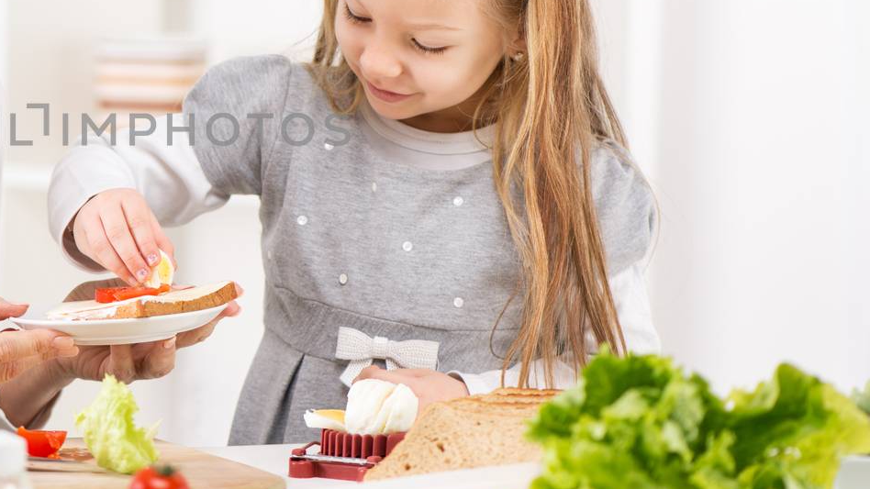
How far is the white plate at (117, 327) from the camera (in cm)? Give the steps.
Edges: (10, 320), (210, 323)
Actual size ≈ 14.6 cm
Size in pixels = √((210 - 10)² + (323 - 320)²) = 200 px
Focal length ≈ 3250 px
Distance = focal length × actual size / size in pixels = 3250 × 14.6 / 200 = 237.2 cm
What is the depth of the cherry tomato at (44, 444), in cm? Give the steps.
Edges: (16, 432), (66, 436)
Actual size ≈ 3.6 cm
Size in pixels = √((66 - 16)² + (436 - 432)²) = 50 px
Distance = focal length × actual size / size in pixels = 3250 × 3.6 / 50 = 234.0 cm
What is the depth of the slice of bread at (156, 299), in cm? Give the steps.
Edges: (52, 310), (236, 300)
Actual size ≈ 13.8 cm
Size in pixels = √((236 - 52)² + (310 - 300)²) = 184 px
Distance = focal length × actual size / size in pixels = 3250 × 13.8 / 184 = 243.8 cm
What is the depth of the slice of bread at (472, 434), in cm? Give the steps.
Edges: (364, 474), (540, 454)
Actual size ≈ 12.0 cm
Size in pixels = √((540 - 364)² + (474 - 454)²) = 177 px
Distance = focal length × actual size / size in pixels = 3250 × 12.0 / 177 = 220.3 cm
